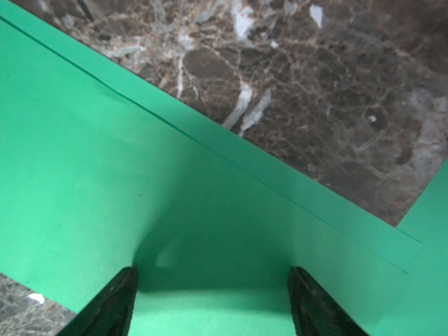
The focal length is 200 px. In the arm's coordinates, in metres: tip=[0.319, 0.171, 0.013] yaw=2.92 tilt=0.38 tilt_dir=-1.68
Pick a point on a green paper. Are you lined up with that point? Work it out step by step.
Green paper: pixel (83, 177)
Going straight down, the gripper lands at: (211, 272)
Error right in the picture ≈ -0.062 m
Error up in the picture ≈ 0.042 m
Picture right, in the arm's axes = (cos(yaw), sin(yaw)) = (cos(2.92), sin(2.92)) = (-0.976, 0.220)
Picture up, in the arm's axes = (-sin(yaw), cos(yaw)) = (-0.220, -0.976)
Move = error right · picture right + error up · picture up = -0.062 · (-0.976, 0.220) + 0.042 · (-0.220, -0.976) = (0.051, -0.055) m
Goal = tip + move = (0.319, 0.171) + (0.051, -0.055) = (0.370, 0.116) m
Length of the move = √(0.051² + (-0.055)²) = 0.075 m
Lined up (within 0.02 m)? 0.075 ≥ 0.02, so no
